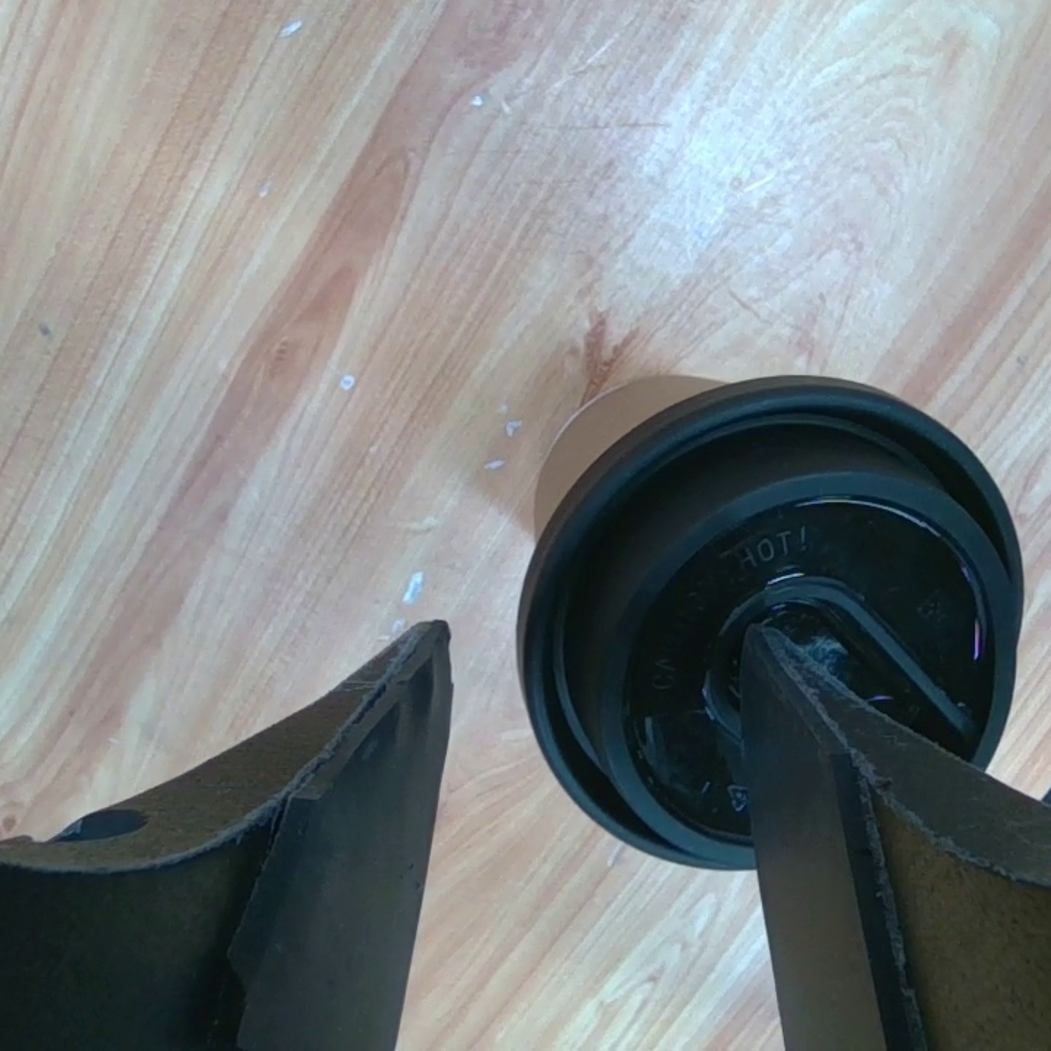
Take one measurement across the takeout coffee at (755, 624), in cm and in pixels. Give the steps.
Actual size ≈ 8.2 cm
Edges: (517, 624), (1021, 624)
Apparent size = 1021 − 517 = 504 px
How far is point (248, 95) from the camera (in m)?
0.20
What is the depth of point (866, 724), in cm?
10.2
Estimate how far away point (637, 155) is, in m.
0.22
